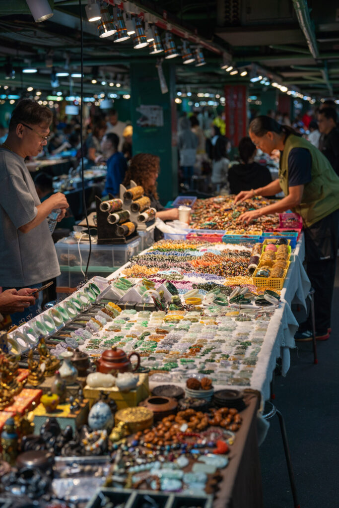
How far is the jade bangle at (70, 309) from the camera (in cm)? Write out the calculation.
Opposite edges: (64, 300), (74, 317)
Physical size ≈ 11.4 cm
Size in the image = √((74 − 64)² + (317 − 300)²) = 20 px
Focal length ≈ 560 px
Depth = focal length × physical size ÷ size in the image = 560 × 11.4 ÷ 20 = 319.2 cm
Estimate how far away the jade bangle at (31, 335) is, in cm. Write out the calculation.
Opposite edges: (23, 325), (37, 342)
Physical size ≈ 10.9 cm
Size in the image = √((37 − 23)² + (342 − 325)²) = 22 px
Depth = focal length × physical size ÷ size in the image = 560 × 10.9 ÷ 22 = 277.5 cm
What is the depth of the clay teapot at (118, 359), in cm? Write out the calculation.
Opposite edges: (99, 358), (139, 366)
Physical size ≈ 16.4 cm
Size in the image = √((139 − 99)² + (366 − 358)²) = 41 px
Depth = focal length × physical size ÷ size in the image = 560 × 16.4 ÷ 41 = 224.0 cm
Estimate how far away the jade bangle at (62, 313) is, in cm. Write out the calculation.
Opposite edges: (57, 304), (68, 320)
Physical size ≈ 10.8 cm
Size in the image = √((68 − 57)² + (320 − 304)²) = 19 px
Depth = focal length × physical size ÷ size in the image = 560 × 10.8 ÷ 19 = 318.3 cm
